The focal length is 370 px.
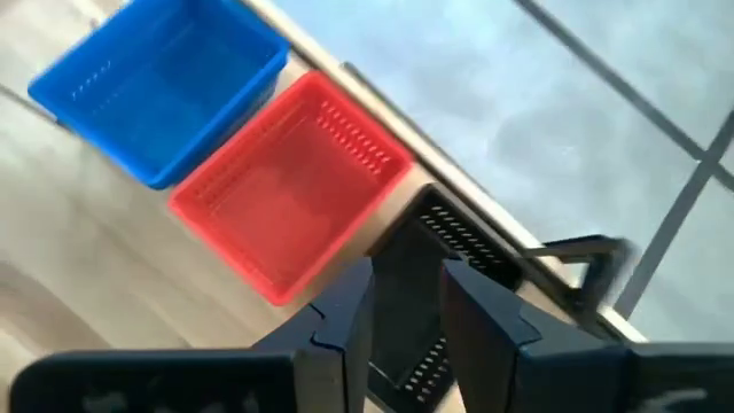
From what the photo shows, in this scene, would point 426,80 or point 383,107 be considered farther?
point 426,80

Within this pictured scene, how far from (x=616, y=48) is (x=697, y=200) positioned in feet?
2.49

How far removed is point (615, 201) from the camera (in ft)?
4.99

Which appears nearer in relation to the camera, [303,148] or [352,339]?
[352,339]

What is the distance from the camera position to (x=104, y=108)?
13.83 inches

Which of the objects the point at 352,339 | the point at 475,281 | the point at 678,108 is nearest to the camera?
the point at 352,339

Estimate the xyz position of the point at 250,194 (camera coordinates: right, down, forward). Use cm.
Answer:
(-12.2, -1.3, 37.0)

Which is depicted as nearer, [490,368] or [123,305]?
[490,368]

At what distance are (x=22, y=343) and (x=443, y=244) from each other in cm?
38.5

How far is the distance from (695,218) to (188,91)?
197.4 centimetres

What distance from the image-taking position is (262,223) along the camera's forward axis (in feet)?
1.21

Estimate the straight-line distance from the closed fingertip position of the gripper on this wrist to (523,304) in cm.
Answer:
4.0

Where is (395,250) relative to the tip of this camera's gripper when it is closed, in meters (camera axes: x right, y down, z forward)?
(0.011, 0.024, 0.261)

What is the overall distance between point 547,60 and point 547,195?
1.977ft

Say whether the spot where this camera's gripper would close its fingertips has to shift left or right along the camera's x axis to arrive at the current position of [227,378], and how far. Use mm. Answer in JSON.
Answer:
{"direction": "left", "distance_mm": 24}

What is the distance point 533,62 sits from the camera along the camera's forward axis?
1.57m

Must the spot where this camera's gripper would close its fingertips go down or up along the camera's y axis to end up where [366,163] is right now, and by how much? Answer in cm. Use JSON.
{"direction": "up", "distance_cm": 6.4}

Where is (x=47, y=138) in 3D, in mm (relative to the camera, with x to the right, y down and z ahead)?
(-312, -66, 352)

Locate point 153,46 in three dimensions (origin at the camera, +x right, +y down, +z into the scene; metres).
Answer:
(-0.215, -0.157, 0.359)

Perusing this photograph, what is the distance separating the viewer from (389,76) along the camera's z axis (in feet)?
4.67

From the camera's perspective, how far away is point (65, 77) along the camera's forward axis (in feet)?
1.00

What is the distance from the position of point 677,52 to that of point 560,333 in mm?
2349

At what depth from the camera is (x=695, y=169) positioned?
163.0 centimetres

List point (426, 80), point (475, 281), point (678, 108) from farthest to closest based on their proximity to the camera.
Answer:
point (678, 108) > point (426, 80) > point (475, 281)

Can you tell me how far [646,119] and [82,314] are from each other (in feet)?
6.65

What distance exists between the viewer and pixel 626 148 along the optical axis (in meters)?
1.58

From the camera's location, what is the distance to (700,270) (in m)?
1.52
